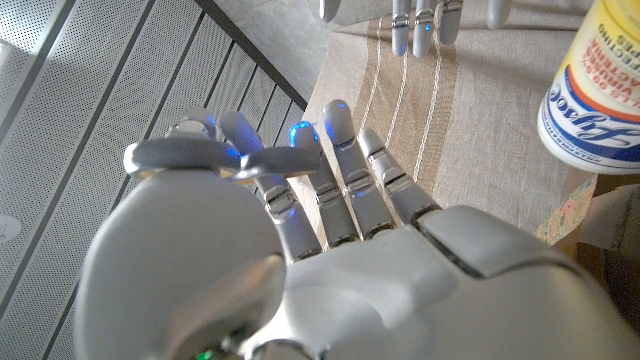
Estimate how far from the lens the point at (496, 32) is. 65.8 cm
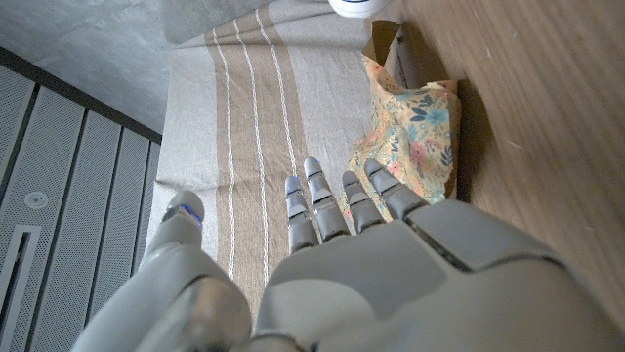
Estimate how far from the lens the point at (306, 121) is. 71.9 cm
